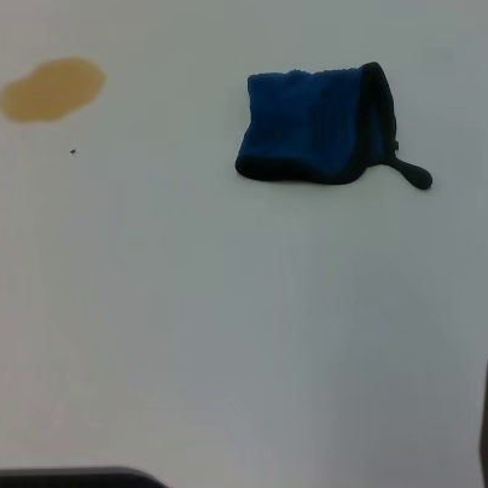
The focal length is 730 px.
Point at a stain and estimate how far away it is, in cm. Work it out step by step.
Pixel: (46, 91)
Opposite edges: (6, 117), (96, 65)
Apparent span = sqrt((96 - 6)^2 + (117 - 65)^2) = 104 px
Physical span: about 8.6 cm
Depth = focal length * physical span / apparent span = 730 * 8.6 / 104 = 60.4 cm
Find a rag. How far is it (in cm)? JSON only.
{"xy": [314, 128], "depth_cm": 57.4}
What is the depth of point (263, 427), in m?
0.463
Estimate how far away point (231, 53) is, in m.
0.640
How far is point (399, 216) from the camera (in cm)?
54.5
